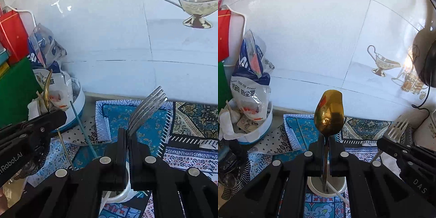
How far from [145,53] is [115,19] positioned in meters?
0.099

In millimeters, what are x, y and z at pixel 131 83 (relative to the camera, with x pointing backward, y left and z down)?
(-368, -61, -68)

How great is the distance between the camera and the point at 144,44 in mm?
263

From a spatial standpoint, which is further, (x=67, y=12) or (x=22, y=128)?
(x=67, y=12)

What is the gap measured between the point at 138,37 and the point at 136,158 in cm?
25.3

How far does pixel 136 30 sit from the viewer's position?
0.245m

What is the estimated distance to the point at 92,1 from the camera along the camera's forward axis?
230mm

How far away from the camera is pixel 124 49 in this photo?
0.294 meters

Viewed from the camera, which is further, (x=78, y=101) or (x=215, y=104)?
(x=78, y=101)

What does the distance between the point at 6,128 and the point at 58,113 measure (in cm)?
7.3

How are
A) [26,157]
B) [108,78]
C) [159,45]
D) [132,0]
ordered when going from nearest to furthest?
[26,157], [132,0], [159,45], [108,78]

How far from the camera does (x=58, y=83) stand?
0.342m

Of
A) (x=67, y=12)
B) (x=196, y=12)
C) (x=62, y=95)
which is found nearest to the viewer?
(x=196, y=12)

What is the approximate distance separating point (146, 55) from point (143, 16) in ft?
0.291

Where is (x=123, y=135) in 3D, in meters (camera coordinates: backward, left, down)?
(-0.107, -0.011, 0.020)

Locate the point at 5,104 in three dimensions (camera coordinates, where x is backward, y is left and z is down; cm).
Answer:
(-37.5, 35.2, -0.8)

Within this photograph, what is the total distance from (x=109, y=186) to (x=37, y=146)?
0.221 ft

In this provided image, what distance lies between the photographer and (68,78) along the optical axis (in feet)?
1.148

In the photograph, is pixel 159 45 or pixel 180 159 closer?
pixel 159 45

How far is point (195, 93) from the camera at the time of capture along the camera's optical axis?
0.290 meters

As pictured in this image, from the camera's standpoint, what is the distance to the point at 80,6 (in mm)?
249

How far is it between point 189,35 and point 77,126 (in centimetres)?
39.3

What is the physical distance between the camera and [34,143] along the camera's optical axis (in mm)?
99
